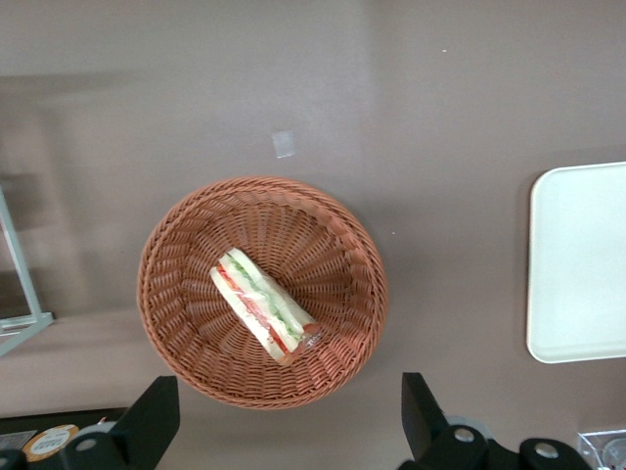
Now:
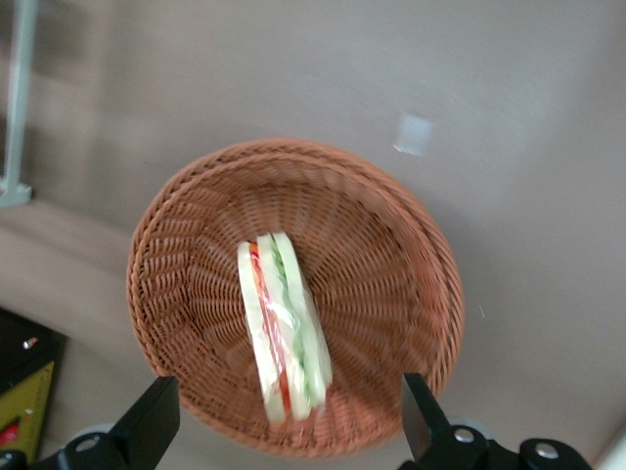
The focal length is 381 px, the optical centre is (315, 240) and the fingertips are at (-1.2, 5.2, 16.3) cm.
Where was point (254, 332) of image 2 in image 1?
[243, 316]
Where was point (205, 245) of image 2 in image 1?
[189, 285]
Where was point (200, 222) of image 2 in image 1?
[177, 272]
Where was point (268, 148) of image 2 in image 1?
[193, 198]
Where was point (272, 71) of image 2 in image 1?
[175, 150]
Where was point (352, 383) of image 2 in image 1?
[336, 326]
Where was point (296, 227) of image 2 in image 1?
[241, 240]
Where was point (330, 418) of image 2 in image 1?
[332, 357]
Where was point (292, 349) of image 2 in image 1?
[270, 312]
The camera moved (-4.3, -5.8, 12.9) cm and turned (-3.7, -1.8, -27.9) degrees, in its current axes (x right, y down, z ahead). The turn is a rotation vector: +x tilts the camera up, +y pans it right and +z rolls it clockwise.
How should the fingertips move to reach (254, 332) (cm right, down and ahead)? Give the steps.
Match in image 1: (243, 316)
Lens distortion: small
Without the rotation = (243, 316) rotated by (3.7, 1.8, 27.9) degrees = (234, 252)
Disparity in y = 252 - 332 = -80 px
Pixels from centre = 252 - 240 = 12 px
Depth = (focal length * move down - pixels from centre * move ahead) / disparity = (381 * (-5.8) - 12 * 12.9) / (-80) = (-2209.8 - 154.8) / (-80) = -2364.6 / (-80) = 29.6 cm
Right of the camera = (x - centre x) * depth / focal length = (254 - 315) * 29.6 / 381 = -4.7 cm
Down from the camera = (y - centre y) * depth / focal length = (332 - 240) * 29.6 / 381 = 7.1 cm
Offset = (right, down, depth) - fingertips = (-4.7, 7.1, 29.6) - (-1.2, 5.2, 16.3) = (-3.5, 1.9, 13.3) cm
If I closed now, would that point be between the fingertips? no
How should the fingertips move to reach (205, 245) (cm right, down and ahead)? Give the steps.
Match in image 1: (189, 285)
Lens distortion: small
Without the rotation = (189, 285) rotated by (3.7, 1.8, 27.9) degrees = (201, 200)
Disparity in y = 200 - 245 = -45 px
Pixels from centre = 200 - 240 = -40 px
Depth = (focal length * move down - pixels from centre * move ahead) / disparity = (381 * (-5.8) - (-40) * 12.9) / (-45) = (-2209.8 - (-516)) / (-45) = -1693.8 / (-45) = 37.6 cm
Right of the camera = (x - centre x) * depth / focal length = (205 - 315) * 37.6 / 381 = -10.9 cm
Down from the camera = (y - centre y) * depth / focal length = (245 - 240) * 37.6 / 381 = 0.5 cm
Offset = (right, down, depth) - fingertips = (-10.9, 0.5, 37.6) - (-1.2, 5.2, 16.3) = (-9.7, -4.7, 21.3) cm
If I closed now, would that point be between the fingertips? no
